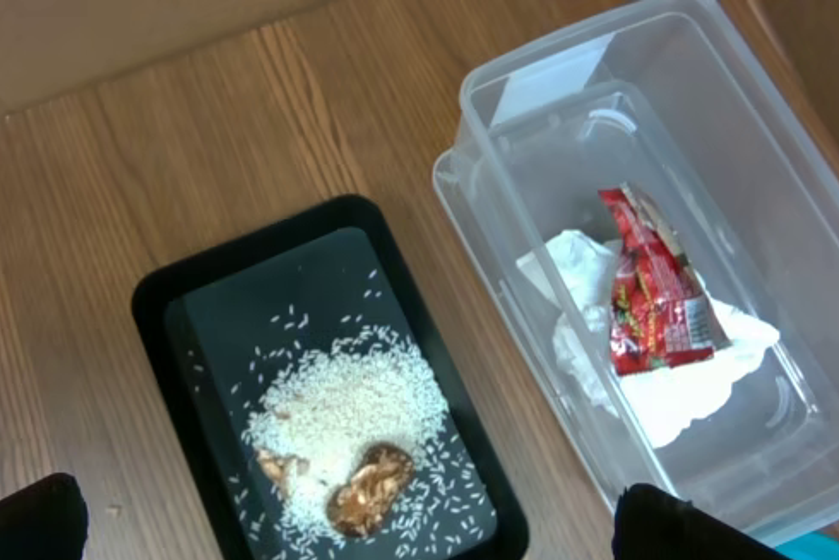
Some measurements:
Operator: depth of the brown food scrap at (360, 504)
Options: 269 mm | 380 mm
Robot: 380 mm
Operator: What's the length of the vector from the brown food scrap at (360, 504) to the red wrapper at (665, 327)?
Options: 233 mm | 113 mm | 162 mm | 334 mm
Robot: 233 mm
Operator: How much is the width of the brown food scrap at (360, 504) in millimetres? Roughly is fine.
Robot: 33 mm.
Operator: How long is the brown food scrap at (360, 504), as best you can tell?
Options: 33 mm | 68 mm
Robot: 68 mm
